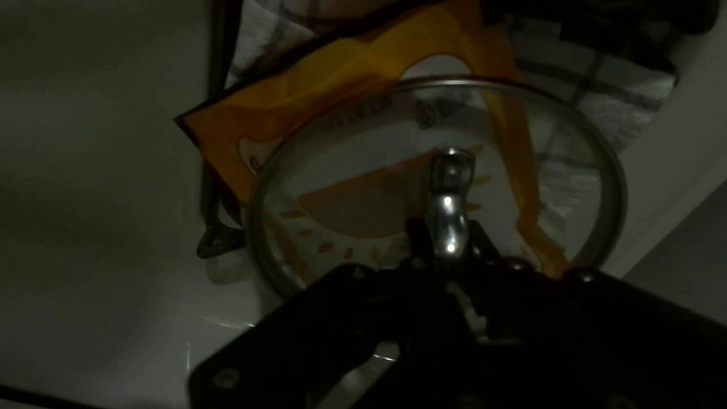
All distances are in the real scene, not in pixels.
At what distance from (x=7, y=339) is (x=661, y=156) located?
50.6 centimetres

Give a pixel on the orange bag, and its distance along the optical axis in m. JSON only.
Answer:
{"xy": [335, 65], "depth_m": 0.151}

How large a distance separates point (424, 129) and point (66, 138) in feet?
0.800

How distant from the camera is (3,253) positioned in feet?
1.130

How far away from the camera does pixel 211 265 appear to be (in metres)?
0.331

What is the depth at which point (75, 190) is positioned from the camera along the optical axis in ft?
0.980

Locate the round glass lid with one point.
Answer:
(363, 136)

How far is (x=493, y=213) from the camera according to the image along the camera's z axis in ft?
0.608

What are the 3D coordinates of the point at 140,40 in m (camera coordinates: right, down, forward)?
(-0.122, -0.089, 0.225)

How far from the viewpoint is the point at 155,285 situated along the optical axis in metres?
0.347

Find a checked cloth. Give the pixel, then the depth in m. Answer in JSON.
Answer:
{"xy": [619, 96], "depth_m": 0.175}

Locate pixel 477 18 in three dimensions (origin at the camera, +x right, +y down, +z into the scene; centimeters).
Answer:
(3.9, -6.5, 14.5)

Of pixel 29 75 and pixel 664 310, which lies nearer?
pixel 664 310

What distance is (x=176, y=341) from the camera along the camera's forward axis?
0.341m

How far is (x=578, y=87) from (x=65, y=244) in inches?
14.83

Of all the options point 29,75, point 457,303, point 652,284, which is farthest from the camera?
point 652,284

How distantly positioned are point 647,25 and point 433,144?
119 millimetres

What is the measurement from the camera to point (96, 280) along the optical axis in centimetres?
35.2

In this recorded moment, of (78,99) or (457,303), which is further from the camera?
(78,99)

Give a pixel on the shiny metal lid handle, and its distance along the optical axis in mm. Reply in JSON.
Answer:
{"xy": [448, 211], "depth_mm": 160}

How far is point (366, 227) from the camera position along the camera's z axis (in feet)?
0.632
